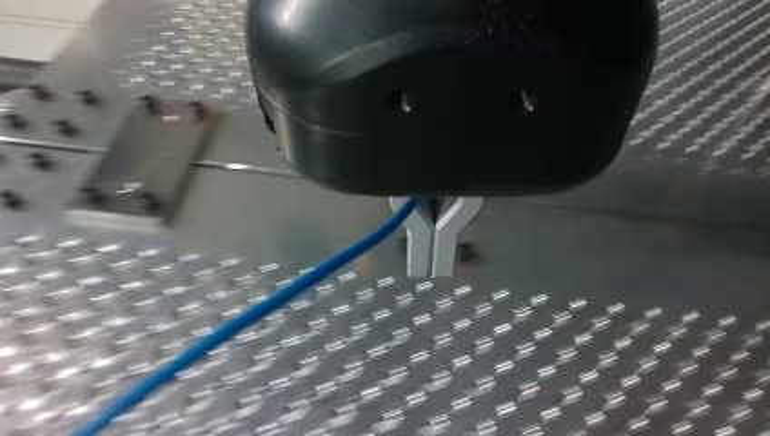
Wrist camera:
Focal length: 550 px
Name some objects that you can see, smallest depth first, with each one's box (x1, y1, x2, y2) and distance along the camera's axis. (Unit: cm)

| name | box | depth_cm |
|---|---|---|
| black bolt | [0, 189, 25, 211] | 28.6 |
| black bolt | [82, 187, 109, 205] | 28.8 |
| black bolt | [136, 191, 162, 213] | 28.9 |
| black bolt | [458, 242, 479, 263] | 29.8 |
| rectangular metal plate | [69, 96, 218, 229] | 30.3 |
| black bolt | [29, 153, 56, 171] | 30.6 |
| black bolt | [2, 113, 29, 131] | 32.5 |
| black bolt | [53, 118, 80, 136] | 32.7 |
| black bolt | [29, 84, 53, 102] | 34.4 |
| black bolt | [140, 94, 160, 116] | 34.6 |
| black bolt | [76, 89, 102, 107] | 34.6 |
| black bolt | [189, 102, 209, 122] | 34.7 |

